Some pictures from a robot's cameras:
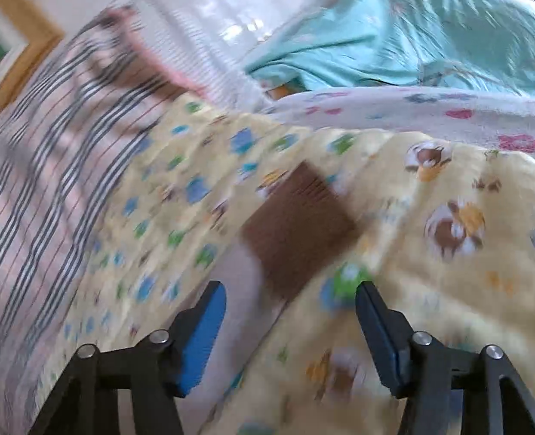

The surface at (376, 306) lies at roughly 3.4 in from the camera.
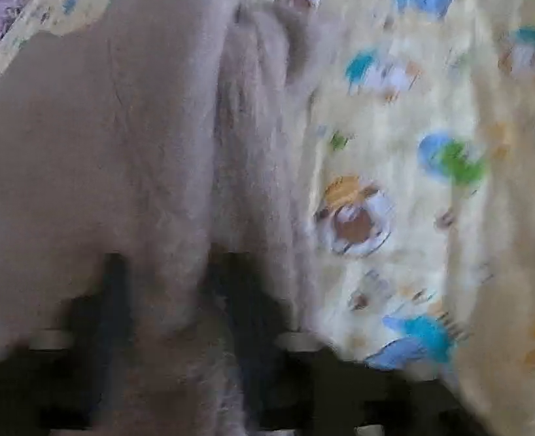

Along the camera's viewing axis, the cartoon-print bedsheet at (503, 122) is 5.7 in out.
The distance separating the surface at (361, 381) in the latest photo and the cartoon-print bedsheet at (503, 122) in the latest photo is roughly 4.9 in.
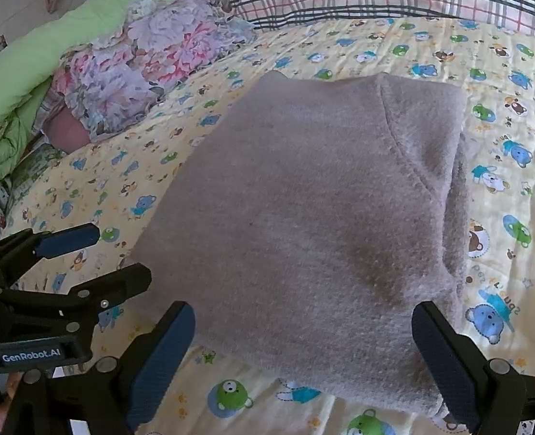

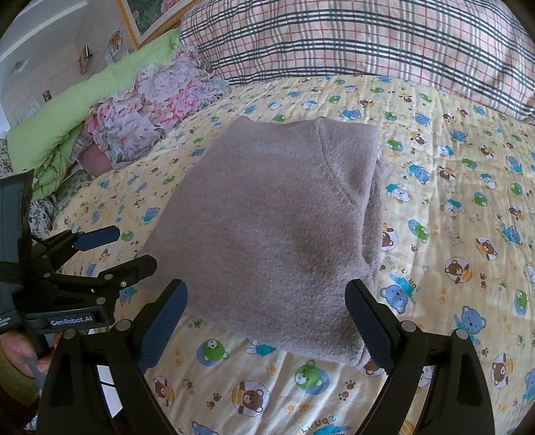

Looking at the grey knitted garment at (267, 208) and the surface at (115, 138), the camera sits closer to the grey knitted garment at (267, 208).
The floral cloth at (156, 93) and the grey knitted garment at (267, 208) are 23.0 in apart.
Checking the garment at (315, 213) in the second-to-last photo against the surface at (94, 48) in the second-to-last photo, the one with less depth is the garment at (315, 213) in the second-to-last photo.
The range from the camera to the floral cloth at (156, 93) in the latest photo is 19.7 in.
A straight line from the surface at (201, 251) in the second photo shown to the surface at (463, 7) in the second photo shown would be 6.8 in long.
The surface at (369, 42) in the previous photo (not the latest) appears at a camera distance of 14.8 in.
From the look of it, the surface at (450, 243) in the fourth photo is 6.5 in from the camera.
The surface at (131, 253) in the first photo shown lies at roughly 13.3 in from the camera.
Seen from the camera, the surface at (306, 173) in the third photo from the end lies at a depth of 6.7 in.
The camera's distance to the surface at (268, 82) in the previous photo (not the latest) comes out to 12.1 in.
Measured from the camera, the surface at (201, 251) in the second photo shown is 4.6 in away.
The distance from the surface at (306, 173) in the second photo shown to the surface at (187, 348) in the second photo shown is 3.5 in.
